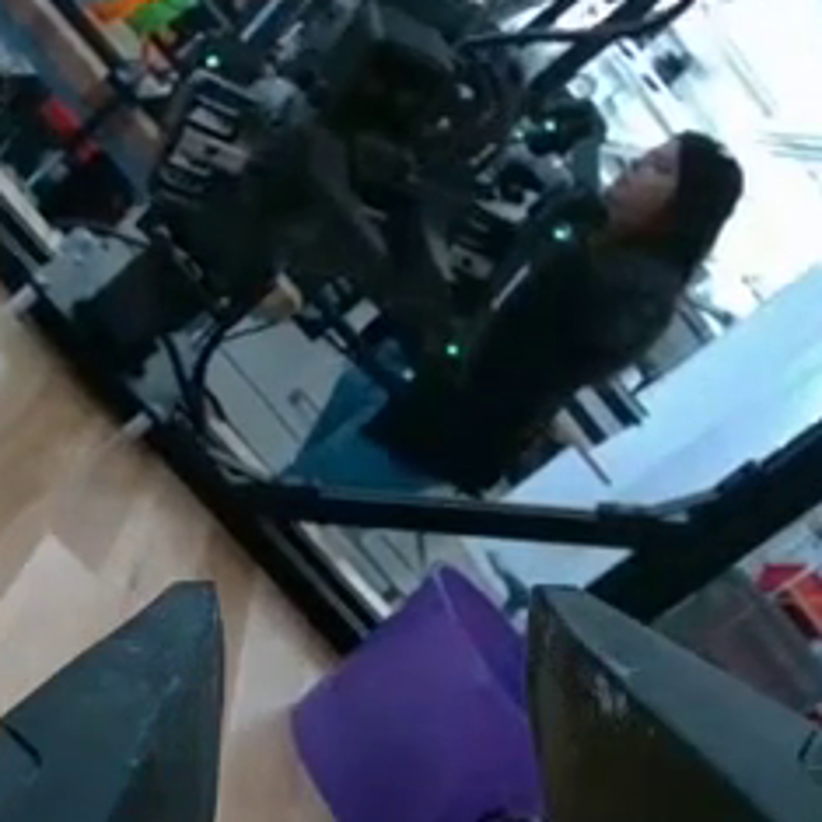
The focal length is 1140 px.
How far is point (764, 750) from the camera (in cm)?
7.3
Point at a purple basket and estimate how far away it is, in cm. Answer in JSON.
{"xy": [411, 732], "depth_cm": 58.7}
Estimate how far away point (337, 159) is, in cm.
49.6
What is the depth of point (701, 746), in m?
0.073
